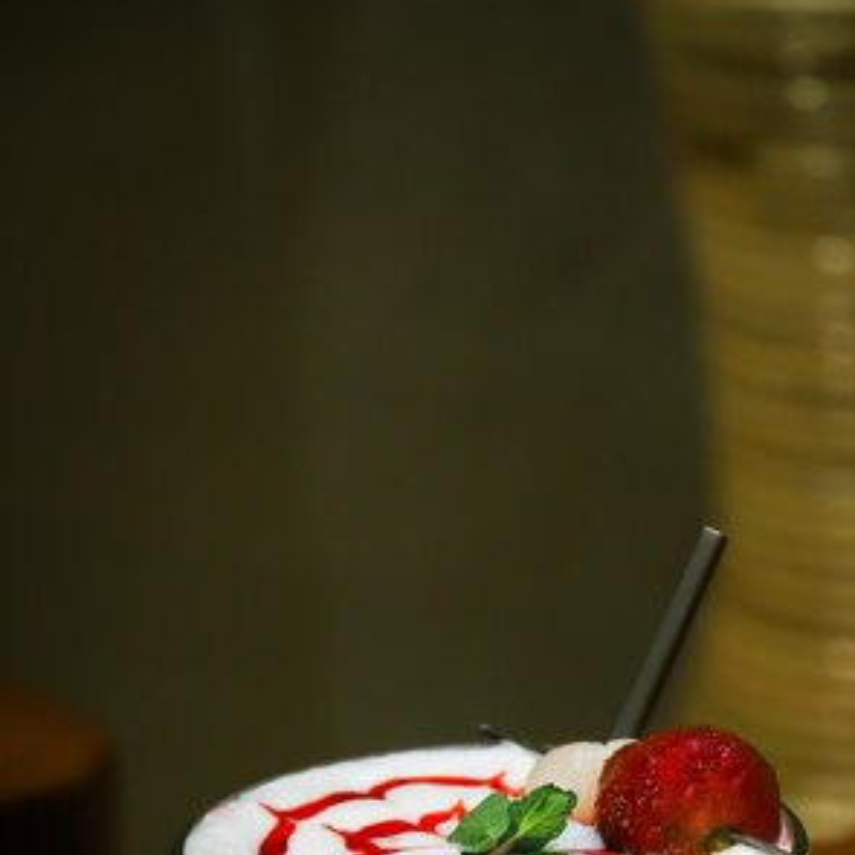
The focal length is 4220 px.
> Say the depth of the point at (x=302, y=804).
Roughly 64.6 cm
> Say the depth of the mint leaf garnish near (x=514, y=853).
Roughly 60.8 cm
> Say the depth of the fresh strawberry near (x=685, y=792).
Roughly 60.7 cm
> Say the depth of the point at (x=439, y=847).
Roughly 62.4 cm
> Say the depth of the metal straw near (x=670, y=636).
Roughly 64.7 cm
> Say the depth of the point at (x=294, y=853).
Roughly 62.4 cm
